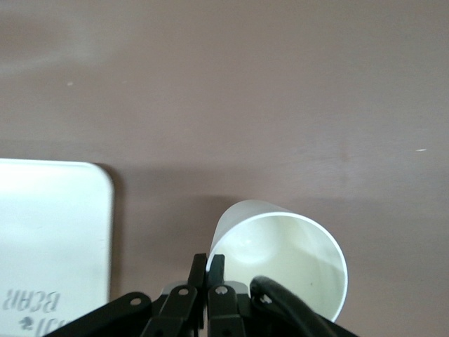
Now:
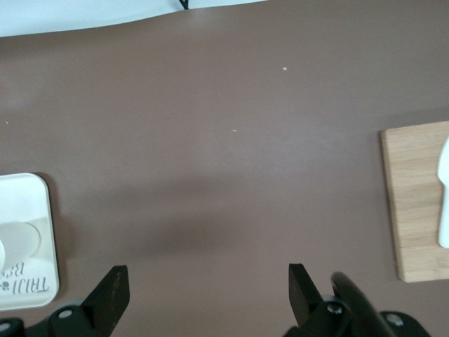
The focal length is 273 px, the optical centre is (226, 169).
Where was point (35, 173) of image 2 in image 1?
[96, 164]
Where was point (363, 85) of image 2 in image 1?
out of view
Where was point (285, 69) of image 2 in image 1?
out of view
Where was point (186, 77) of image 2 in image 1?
[356, 55]
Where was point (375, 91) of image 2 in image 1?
out of view
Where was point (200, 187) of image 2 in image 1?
[351, 229]
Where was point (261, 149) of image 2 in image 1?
out of view
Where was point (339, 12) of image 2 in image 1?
out of view
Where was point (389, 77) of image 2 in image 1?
out of view
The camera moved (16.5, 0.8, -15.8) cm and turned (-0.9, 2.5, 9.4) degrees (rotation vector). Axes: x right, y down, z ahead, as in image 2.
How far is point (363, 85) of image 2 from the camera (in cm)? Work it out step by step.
In image 1: out of view, so can't triangulate
Estimated depth ≈ 42.6 cm
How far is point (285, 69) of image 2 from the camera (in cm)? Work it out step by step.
In image 1: out of view, so can't triangulate
Estimated depth ≈ 43.1 cm
